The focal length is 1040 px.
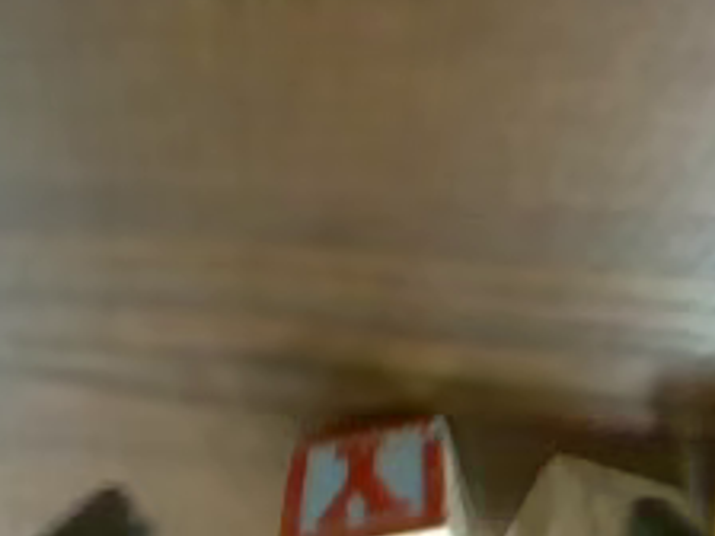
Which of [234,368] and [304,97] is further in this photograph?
[234,368]

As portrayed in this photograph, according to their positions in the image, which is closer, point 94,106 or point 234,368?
point 94,106

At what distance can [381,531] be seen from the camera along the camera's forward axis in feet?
0.588

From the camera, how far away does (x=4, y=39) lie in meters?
0.166

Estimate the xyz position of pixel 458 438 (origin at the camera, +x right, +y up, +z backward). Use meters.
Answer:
(0.019, -0.032, -0.203)

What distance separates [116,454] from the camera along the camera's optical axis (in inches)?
8.31

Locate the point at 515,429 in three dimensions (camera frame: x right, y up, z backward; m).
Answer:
(0.030, -0.030, -0.201)

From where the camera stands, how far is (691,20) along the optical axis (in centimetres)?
15.6

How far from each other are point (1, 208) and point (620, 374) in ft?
0.379

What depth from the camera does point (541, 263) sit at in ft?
0.595

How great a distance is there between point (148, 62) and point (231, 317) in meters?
0.050

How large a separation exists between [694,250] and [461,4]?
0.196 ft

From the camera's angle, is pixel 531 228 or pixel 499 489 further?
pixel 499 489

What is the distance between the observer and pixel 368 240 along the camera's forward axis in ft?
0.594

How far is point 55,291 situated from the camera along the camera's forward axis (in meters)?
0.191

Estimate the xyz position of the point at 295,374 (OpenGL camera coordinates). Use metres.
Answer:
(-0.012, -0.020, -0.197)

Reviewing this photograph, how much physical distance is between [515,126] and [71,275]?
0.084m

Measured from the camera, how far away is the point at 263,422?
0.670 feet

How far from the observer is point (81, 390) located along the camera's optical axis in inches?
7.98

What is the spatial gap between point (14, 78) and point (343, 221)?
60 millimetres

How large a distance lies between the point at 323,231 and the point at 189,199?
0.024 meters
